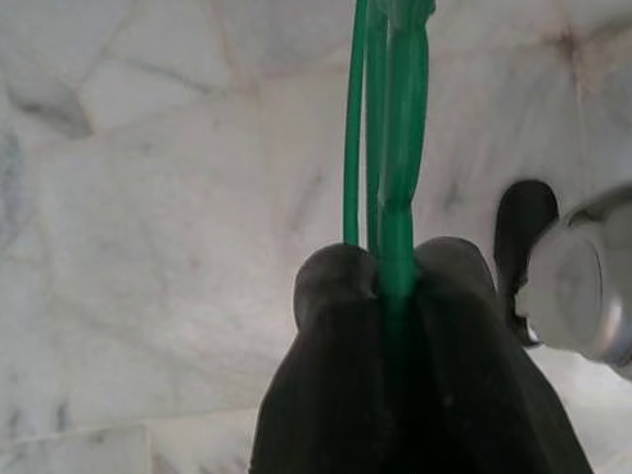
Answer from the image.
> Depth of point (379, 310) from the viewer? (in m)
0.073 meters
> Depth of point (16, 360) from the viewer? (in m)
0.716 meters
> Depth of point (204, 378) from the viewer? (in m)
0.675 meters
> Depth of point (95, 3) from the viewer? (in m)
0.647 meters
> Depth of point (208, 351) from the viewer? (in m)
0.671 meters
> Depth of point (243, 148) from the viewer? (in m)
0.640 meters
